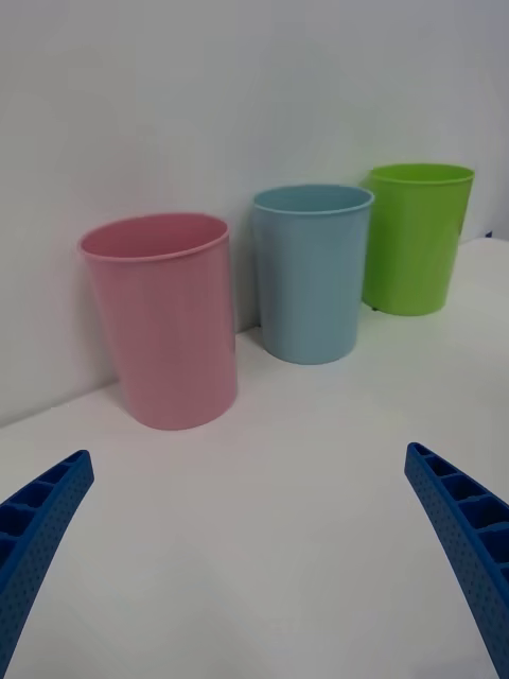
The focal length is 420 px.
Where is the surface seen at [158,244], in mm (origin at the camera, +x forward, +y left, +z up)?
(532, 121, 124)

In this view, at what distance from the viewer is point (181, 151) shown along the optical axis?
1.722 feet

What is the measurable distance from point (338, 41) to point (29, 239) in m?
0.492

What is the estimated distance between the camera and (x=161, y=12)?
0.447 m

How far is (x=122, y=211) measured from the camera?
0.517 m

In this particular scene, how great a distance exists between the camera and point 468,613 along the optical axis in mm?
314

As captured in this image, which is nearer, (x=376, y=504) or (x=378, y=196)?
(x=376, y=504)

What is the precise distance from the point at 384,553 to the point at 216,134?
51.5 centimetres

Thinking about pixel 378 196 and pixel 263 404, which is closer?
pixel 263 404

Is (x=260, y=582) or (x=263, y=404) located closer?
(x=260, y=582)

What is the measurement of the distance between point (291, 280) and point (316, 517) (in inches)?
11.41

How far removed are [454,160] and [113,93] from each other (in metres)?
0.670

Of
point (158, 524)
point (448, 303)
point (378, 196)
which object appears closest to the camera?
point (158, 524)

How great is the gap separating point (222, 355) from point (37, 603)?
11.35 inches

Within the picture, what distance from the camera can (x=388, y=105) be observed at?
0.673m

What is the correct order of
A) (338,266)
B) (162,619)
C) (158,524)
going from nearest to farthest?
1. (162,619)
2. (158,524)
3. (338,266)

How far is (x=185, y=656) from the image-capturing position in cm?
30.5

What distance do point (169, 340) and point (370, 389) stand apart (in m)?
0.277

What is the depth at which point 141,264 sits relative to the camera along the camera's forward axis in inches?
15.51

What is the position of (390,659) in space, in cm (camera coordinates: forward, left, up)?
(29.4, -9.8, -22.6)

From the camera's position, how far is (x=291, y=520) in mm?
397

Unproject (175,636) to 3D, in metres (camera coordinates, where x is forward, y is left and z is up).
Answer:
(0.317, 0.060, -0.226)

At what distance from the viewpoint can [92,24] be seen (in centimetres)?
41.9
